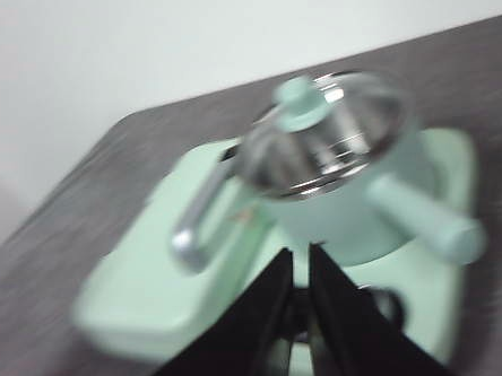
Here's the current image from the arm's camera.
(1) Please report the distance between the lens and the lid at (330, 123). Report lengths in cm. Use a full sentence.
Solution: From the viewpoint of this photo, the lid at (330, 123) is 42.5cm away.
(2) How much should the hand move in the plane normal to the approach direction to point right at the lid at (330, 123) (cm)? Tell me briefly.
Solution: Move the gripper 2.7cm to the right and 6.7cm down.
